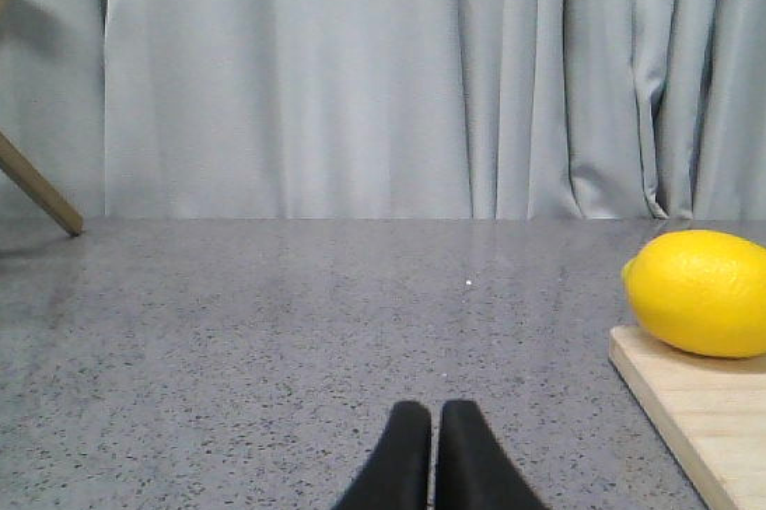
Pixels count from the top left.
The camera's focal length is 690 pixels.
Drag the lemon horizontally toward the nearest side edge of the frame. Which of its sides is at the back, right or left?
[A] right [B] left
[B]
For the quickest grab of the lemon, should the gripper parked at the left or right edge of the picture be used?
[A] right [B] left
[A]
